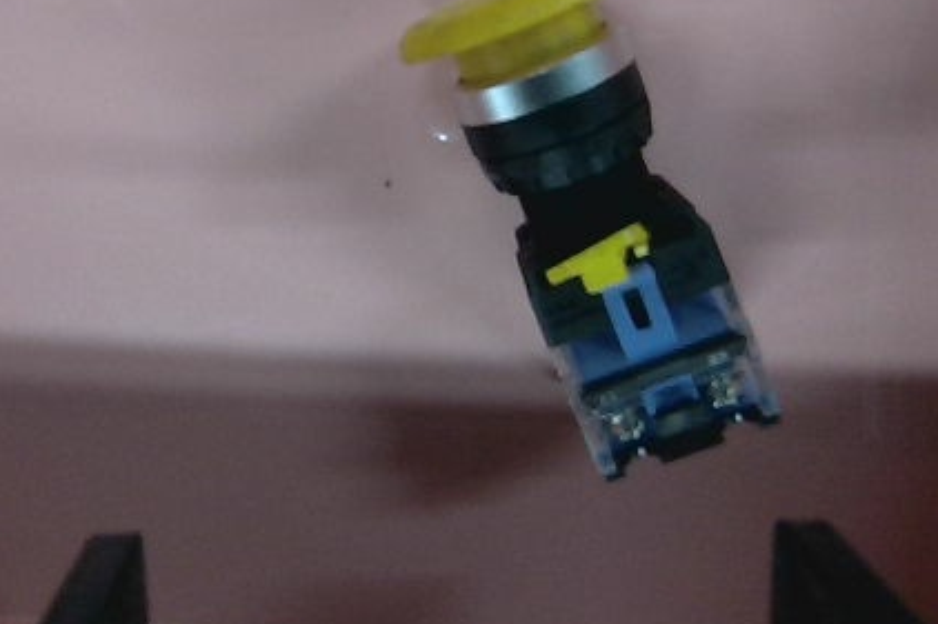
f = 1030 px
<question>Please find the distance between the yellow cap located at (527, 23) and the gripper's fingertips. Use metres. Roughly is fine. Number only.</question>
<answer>0.08</answer>
